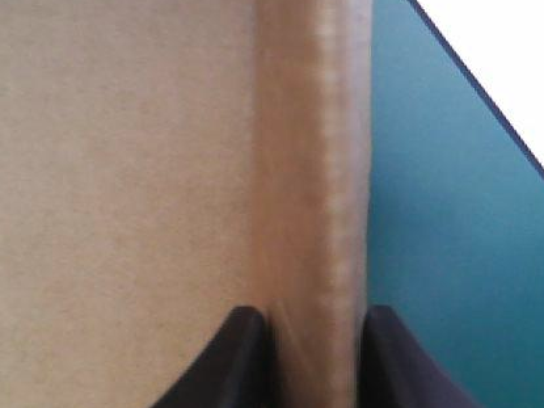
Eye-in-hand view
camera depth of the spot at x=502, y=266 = 23.1 centimeters
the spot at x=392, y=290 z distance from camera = 23.5 centimeters
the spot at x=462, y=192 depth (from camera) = 22.9 centimeters
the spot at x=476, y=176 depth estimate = 22.8 centimeters
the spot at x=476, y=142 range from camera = 22.6 centimeters
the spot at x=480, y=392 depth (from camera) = 23.8 centimeters
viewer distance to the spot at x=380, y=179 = 23.0 centimeters
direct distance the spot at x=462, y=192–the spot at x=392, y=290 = 4.3 centimeters
